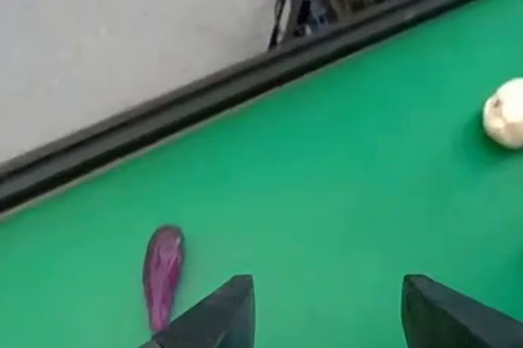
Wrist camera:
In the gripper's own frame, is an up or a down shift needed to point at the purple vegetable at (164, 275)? Down
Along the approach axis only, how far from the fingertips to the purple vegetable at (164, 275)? 15.2 cm
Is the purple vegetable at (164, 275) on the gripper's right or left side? Left
